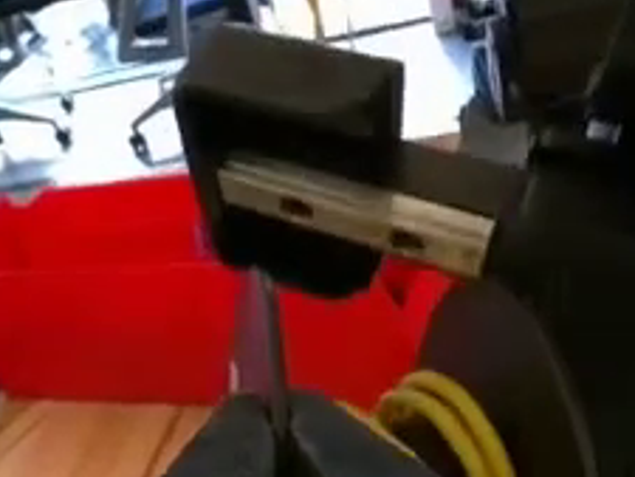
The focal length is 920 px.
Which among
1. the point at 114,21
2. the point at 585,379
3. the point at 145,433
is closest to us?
the point at 585,379

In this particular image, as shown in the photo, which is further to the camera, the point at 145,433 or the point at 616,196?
the point at 145,433

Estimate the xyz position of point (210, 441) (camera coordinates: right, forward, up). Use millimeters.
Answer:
(-10, 86, -19)

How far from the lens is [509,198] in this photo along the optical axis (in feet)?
0.477

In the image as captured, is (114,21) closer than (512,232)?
No

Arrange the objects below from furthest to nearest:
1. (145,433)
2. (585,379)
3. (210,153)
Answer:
1. (145,433)
2. (210,153)
3. (585,379)

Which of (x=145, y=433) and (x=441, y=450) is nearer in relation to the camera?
(x=441, y=450)

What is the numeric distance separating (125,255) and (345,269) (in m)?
0.431

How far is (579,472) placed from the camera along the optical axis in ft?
0.430

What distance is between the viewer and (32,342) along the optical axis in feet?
1.741

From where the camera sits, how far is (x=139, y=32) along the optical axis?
3.054 m

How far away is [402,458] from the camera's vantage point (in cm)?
8.5

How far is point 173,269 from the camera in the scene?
457 mm

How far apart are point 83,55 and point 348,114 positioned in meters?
3.448

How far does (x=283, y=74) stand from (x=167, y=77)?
3235 mm

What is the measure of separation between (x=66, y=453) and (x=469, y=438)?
1.389 feet

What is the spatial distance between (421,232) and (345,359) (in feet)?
1.065

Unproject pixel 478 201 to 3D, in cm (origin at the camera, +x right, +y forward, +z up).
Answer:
(2.4, 14.7, 0.5)

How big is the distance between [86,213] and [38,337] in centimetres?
9.5

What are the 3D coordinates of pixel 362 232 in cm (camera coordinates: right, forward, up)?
(0.7, 15.3, 0.1)

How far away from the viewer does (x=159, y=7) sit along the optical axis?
2915 mm

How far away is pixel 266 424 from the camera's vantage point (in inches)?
3.60

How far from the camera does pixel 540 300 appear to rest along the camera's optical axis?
0.443 feet
